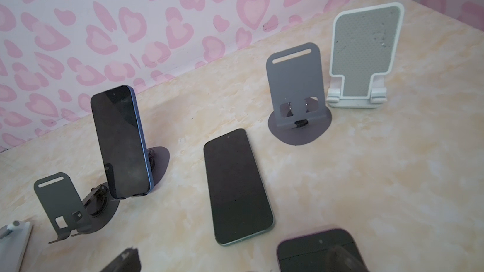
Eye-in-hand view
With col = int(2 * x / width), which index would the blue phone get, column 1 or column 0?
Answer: Column 0
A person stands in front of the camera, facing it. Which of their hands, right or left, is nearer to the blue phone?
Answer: Right
